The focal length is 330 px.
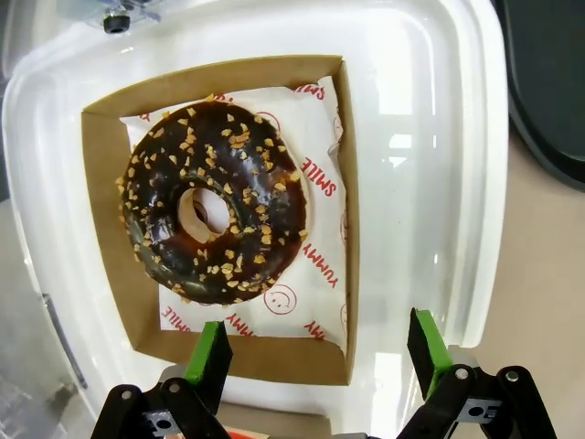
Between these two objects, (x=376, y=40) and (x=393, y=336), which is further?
(x=393, y=336)

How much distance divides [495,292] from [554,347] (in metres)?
0.069

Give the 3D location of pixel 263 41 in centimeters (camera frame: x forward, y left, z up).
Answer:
(13.8, 1.3, 8.5)

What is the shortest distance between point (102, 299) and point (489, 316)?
0.836 ft

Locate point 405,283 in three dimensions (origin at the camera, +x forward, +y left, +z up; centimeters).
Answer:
(15.5, -5.6, -2.9)

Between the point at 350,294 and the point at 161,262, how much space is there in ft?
0.286

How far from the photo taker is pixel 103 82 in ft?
0.540

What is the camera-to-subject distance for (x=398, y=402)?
177 mm

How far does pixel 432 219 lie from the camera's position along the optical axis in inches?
5.63

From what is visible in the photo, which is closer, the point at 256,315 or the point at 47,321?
the point at 256,315

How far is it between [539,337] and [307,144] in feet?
0.576

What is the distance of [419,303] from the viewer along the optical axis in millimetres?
156

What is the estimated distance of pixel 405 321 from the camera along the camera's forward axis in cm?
16.1

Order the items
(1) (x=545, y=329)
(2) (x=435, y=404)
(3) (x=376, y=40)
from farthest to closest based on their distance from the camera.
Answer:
1. (1) (x=545, y=329)
2. (3) (x=376, y=40)
3. (2) (x=435, y=404)

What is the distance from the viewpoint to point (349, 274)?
0.149 metres

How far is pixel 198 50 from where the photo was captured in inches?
5.77

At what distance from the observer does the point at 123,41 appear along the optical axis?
0.471ft

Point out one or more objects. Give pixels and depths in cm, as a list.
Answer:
- matt brown cardboard holder [101, 219]: 15.3 cm
- white display tray [411, 183]: 14.2 cm
